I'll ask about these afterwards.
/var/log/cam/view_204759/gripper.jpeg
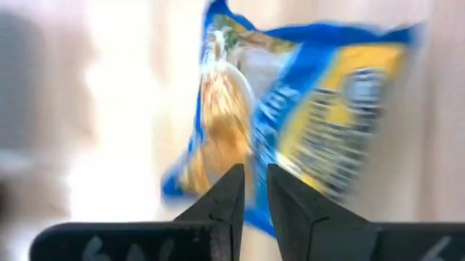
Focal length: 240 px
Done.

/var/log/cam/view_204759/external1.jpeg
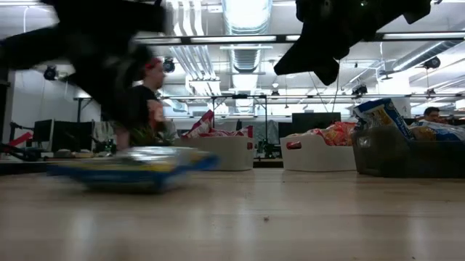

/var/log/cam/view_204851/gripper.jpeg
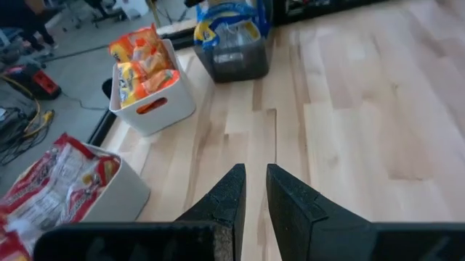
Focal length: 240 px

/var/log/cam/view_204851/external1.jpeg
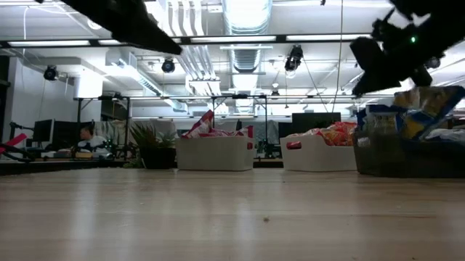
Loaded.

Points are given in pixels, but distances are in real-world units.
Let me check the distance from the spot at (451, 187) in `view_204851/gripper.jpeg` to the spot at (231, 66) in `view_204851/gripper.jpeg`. 352 millimeters.
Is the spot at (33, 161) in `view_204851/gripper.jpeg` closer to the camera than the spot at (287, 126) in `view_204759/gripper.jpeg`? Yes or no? No.
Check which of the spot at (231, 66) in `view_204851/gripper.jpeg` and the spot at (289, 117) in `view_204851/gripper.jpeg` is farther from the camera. The spot at (231, 66) in `view_204851/gripper.jpeg`.
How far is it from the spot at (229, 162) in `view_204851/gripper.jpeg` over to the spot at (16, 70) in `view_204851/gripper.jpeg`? 3224 millimeters.
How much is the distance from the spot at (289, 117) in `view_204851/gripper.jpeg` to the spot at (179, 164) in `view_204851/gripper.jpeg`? 191 millimeters.
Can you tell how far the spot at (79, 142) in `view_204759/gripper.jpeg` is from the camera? 218 millimeters.
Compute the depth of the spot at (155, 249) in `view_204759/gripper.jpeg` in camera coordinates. 36 millimeters.
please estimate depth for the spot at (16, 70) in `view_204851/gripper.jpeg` 2480 millimeters.
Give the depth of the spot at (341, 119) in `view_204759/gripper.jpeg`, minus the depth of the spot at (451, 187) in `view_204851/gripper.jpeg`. -109 millimeters.
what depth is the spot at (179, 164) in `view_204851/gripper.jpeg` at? 380 millimeters.
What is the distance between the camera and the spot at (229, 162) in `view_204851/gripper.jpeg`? 353 millimeters.
